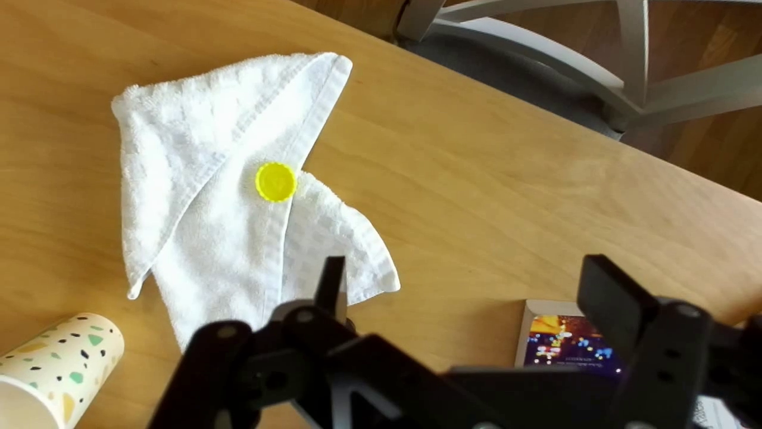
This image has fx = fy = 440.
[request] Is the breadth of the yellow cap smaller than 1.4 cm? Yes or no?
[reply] No.
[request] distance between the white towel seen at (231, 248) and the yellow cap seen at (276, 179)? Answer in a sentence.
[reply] My estimate is 6.9 cm.
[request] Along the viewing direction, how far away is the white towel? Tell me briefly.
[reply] Close to 34.9 cm.
